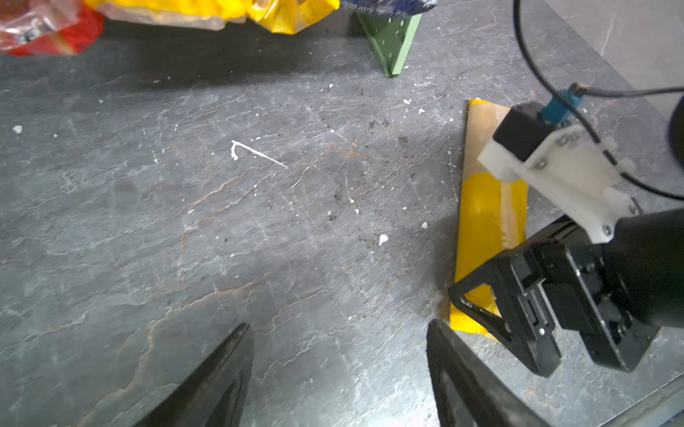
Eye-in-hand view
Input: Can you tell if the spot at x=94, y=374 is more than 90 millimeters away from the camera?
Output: Yes.
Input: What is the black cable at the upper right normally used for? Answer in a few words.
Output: Carrying power or data
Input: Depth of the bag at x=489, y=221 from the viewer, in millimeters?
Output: 241 millimeters.
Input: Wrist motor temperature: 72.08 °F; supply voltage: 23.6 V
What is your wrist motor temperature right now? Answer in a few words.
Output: 72.08 °F
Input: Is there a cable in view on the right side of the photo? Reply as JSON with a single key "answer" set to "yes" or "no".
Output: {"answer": "yes"}
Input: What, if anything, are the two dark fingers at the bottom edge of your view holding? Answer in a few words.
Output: Nothing, they are empty
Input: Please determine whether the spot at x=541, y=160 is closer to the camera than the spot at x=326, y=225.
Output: Yes.
